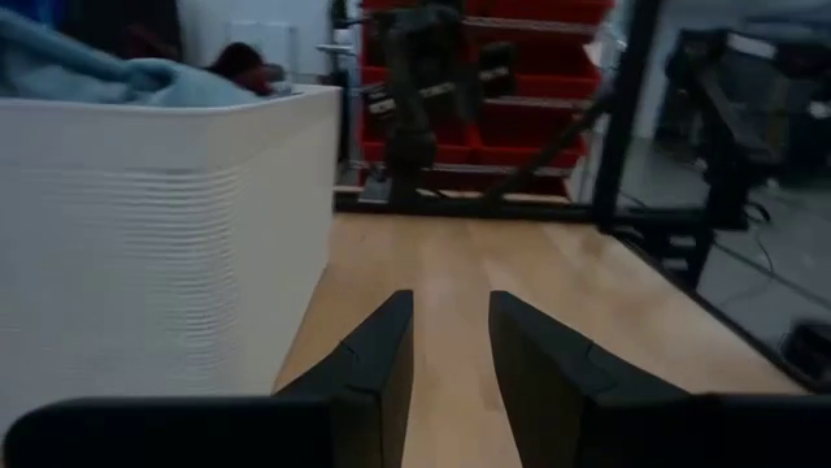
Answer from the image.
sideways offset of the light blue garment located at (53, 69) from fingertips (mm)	left 212
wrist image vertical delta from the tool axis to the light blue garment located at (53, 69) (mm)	up 65
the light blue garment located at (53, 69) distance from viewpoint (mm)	230
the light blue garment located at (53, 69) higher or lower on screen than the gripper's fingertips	higher
